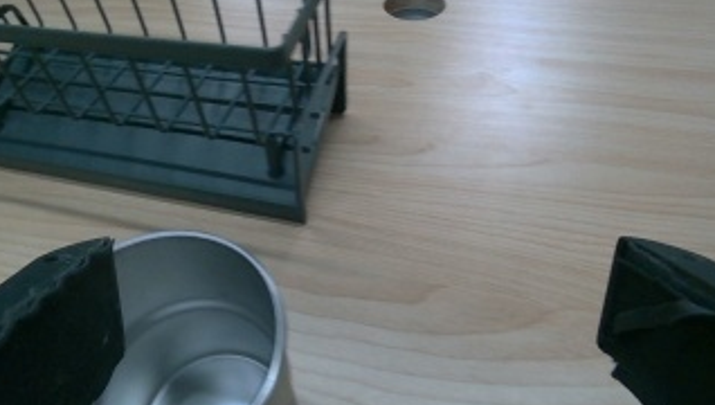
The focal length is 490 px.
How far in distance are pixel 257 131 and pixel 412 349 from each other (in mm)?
131

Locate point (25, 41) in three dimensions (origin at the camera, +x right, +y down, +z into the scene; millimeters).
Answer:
(-155, -75, 218)

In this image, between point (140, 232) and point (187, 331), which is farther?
point (140, 232)

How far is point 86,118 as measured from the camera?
0.289 metres

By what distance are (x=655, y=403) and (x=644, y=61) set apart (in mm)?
334

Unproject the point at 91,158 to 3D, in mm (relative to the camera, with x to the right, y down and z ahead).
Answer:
(-158, -26, 279)

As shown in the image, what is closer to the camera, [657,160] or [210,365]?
[210,365]

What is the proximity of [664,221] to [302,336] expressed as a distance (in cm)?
19.3

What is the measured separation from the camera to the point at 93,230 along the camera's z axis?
264 mm

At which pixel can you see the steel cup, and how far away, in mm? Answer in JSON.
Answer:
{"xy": [183, 367], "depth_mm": 202}

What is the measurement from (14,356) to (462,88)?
31.4cm

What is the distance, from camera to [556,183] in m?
0.279

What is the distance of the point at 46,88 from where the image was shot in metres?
0.301

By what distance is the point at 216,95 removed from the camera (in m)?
0.284

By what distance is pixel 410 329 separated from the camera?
0.732 feet

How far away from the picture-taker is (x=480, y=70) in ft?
1.140

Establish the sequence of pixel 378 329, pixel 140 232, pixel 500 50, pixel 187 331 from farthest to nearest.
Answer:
pixel 500 50
pixel 140 232
pixel 378 329
pixel 187 331

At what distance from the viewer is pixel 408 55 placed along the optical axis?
0.362 m
